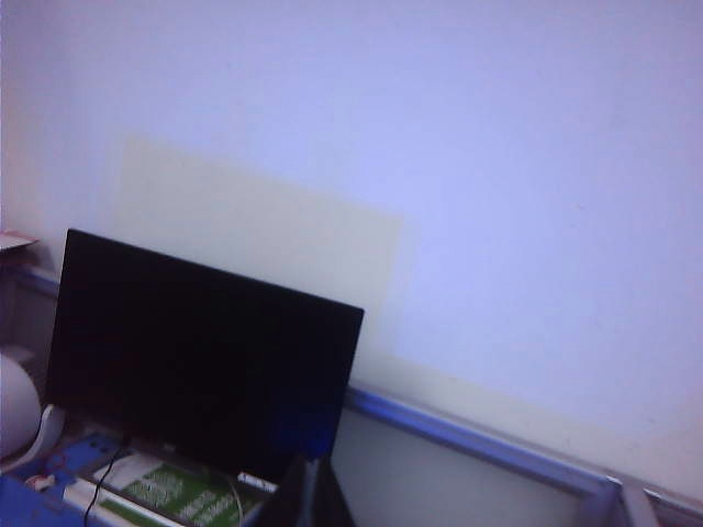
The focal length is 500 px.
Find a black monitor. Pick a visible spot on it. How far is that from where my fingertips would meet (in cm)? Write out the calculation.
Where the fingertips would meet: at (311, 456), depth ≈ 9.6 cm
Black monitor: at (199, 362), depth ≈ 80.7 cm
Forward = object depth − fingertip depth = 80.7 − 9.6 = 71.1 cm
Right of the fingertips ≈ -24.6 cm
Down from the fingertips ≈ 12.6 cm
Distance = √(forward² + right² + down²) = √(71.1² + (-24.6)² + 12.6²) = 76.3 cm
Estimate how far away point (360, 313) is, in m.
0.740
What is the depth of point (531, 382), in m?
0.776
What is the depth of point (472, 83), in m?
0.756
